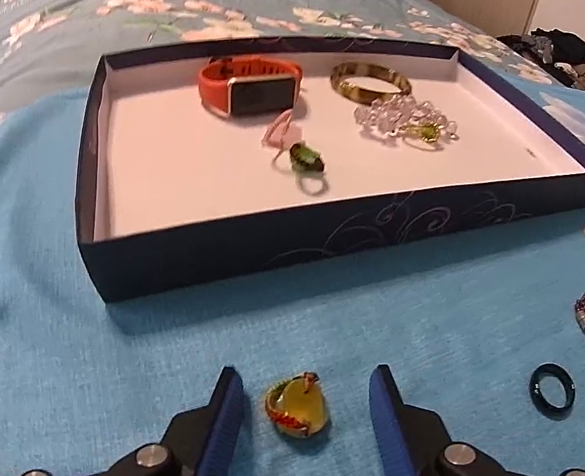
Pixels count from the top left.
> what is distance of pixel (559,151) to the camera
Report lengths in centimetres. No need to be exact.
That's 24 centimetres.
> Quick one: depth of pixel (231,475)? Report lengths in centimetres. No need to be exact.
10 centimetres, roughly.
> Tell which is farther away: pixel (413,197) or pixel (161,467).
pixel (413,197)
